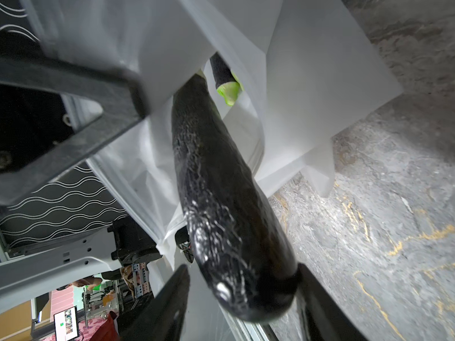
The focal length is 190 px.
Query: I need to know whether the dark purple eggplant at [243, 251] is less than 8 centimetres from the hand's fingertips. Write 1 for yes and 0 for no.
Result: 1
